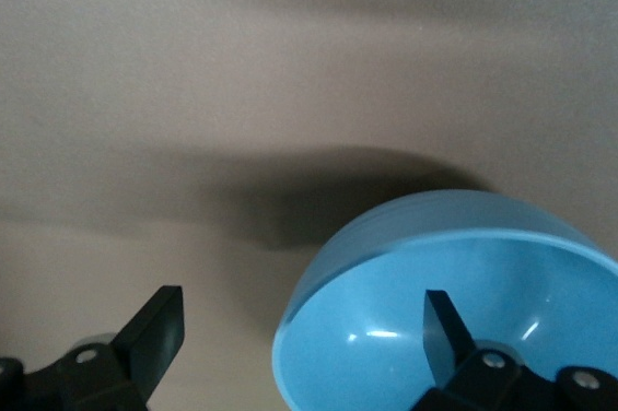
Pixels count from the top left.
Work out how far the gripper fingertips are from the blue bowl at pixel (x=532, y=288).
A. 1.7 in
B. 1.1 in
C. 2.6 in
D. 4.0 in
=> D
